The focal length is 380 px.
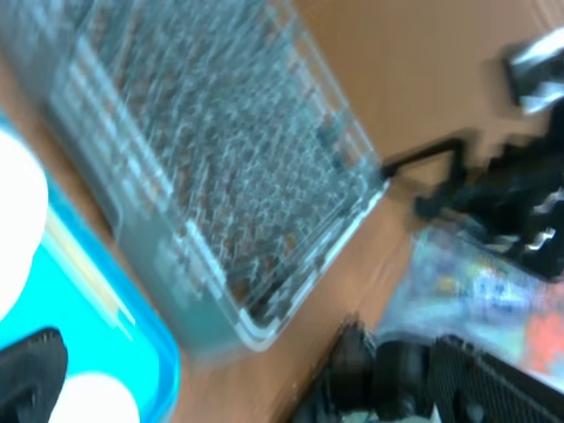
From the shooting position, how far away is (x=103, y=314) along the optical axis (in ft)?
1.15

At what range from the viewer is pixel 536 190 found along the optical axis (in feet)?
0.70

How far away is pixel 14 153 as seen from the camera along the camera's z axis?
291 mm

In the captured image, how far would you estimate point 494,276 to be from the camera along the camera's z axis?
3.014 ft

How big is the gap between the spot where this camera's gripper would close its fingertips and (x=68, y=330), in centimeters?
29.8

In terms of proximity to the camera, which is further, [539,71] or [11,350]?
[539,71]

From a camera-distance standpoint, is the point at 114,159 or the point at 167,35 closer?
the point at 114,159

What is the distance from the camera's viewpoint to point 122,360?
0.35 meters

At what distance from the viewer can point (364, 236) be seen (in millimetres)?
804

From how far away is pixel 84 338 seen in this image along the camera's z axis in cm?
32.8

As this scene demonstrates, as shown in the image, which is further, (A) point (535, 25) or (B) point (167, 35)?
(A) point (535, 25)

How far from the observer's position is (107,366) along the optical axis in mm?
336

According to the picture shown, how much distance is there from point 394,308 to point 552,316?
343 millimetres

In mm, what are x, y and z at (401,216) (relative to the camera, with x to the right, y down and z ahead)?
(295, 13, 984)

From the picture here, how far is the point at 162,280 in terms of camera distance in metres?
0.38

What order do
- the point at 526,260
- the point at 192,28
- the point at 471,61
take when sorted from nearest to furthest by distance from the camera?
the point at 526,260 → the point at 192,28 → the point at 471,61

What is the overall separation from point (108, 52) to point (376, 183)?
49.9 cm

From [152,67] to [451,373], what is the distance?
1.673 ft

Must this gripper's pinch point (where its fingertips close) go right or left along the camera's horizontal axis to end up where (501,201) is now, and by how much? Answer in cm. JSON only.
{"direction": "right", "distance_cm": 13.0}

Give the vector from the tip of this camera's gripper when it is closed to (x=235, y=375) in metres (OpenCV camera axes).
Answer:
(-0.045, 0.157, 0.345)

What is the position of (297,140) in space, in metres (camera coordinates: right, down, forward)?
(0.026, -0.126, 0.685)

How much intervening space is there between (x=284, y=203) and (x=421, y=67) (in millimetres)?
489

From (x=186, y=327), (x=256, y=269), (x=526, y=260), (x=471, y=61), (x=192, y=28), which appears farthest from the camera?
(x=471, y=61)

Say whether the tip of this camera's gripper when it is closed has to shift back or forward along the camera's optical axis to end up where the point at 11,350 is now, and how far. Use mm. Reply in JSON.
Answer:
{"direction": "back", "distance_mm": 23}

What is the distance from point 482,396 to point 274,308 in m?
0.34

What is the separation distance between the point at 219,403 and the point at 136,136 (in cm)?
29.4

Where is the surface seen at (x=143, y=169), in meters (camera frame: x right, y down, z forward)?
(-0.128, -0.039, 0.344)
